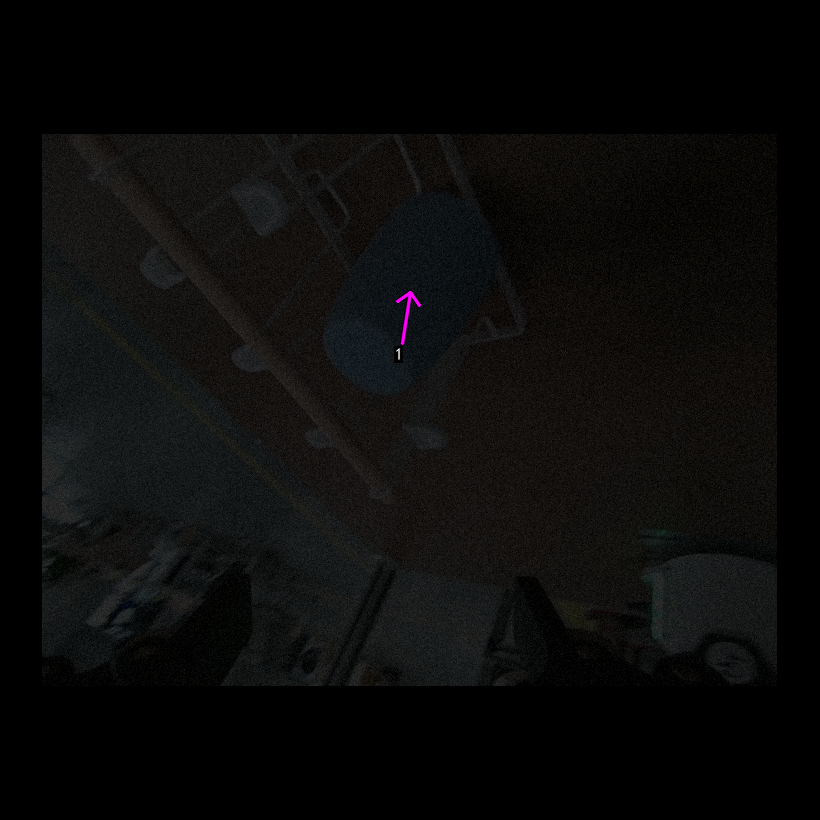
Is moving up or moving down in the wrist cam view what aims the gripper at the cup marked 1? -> Up.
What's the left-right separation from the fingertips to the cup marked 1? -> 0.9 cm right.
